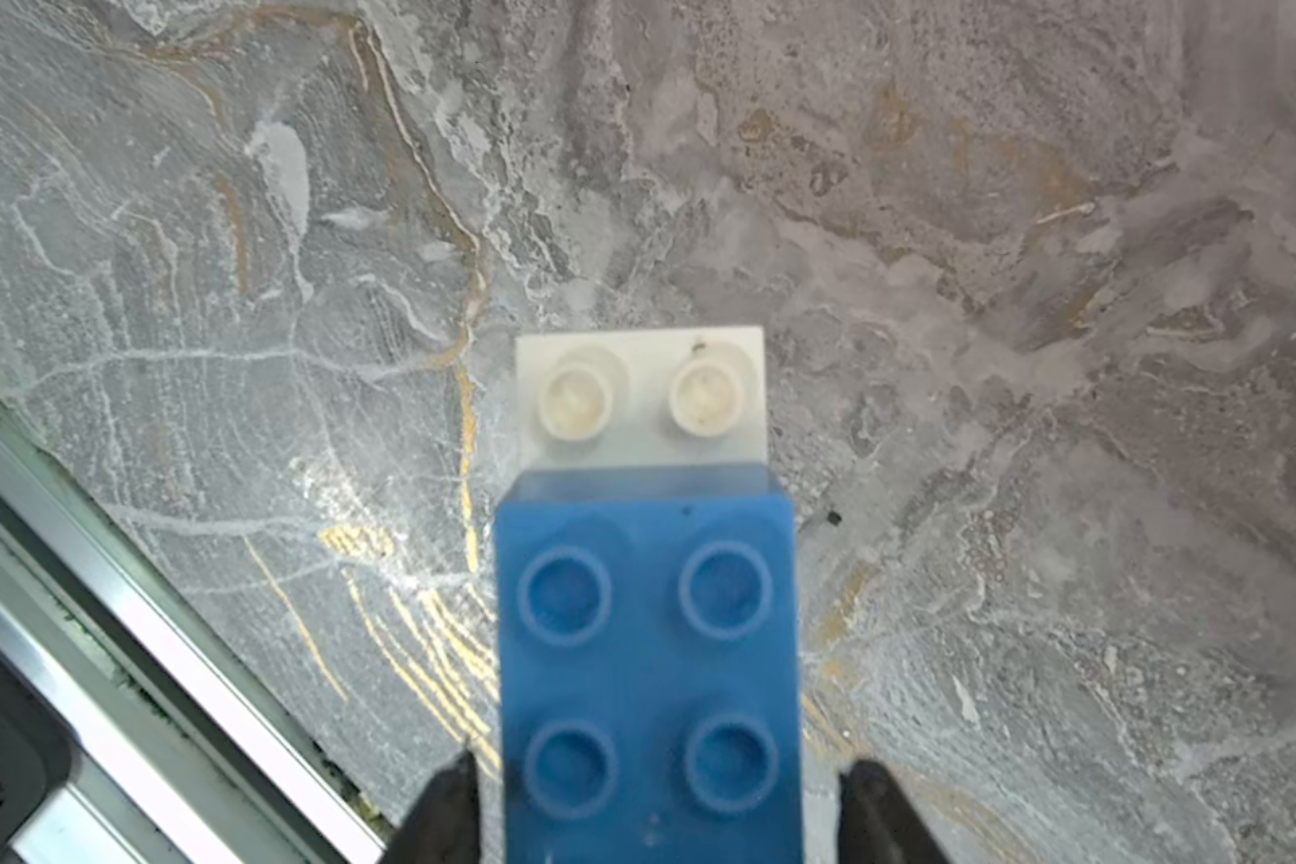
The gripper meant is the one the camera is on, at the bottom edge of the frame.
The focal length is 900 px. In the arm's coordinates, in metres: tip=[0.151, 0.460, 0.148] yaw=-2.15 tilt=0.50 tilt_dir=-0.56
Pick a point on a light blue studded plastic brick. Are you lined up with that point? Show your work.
Light blue studded plastic brick: at (641, 562)
Going straight down, the gripper lands at: (672, 821)
Offset right in the picture ~ -0.004 m
Offset up in the picture ~ 0.027 m
Picture right, in the arm's axes = (cos(yaw), sin(yaw)) = (cos(-2.15), sin(-2.15)) = (-0.547, -0.837)
Picture up, in the arm's axes = (-sin(yaw), cos(yaw)) = (0.837, -0.547)
Move = offset right * picture right + offset up * picture up = -0.004 * (-0.547, -0.837) + 0.027 * (0.837, -0.547) = (0.025, -0.011) m
Target = tip + move = (0.151, 0.460) + (0.025, -0.011) = (0.176, 0.449) m
Length of the move = sqrt(0.025**2 + (-0.011)**2) = 0.027 m
Lined up (within 0.02 m)? 0.027 >= 0.02, so no
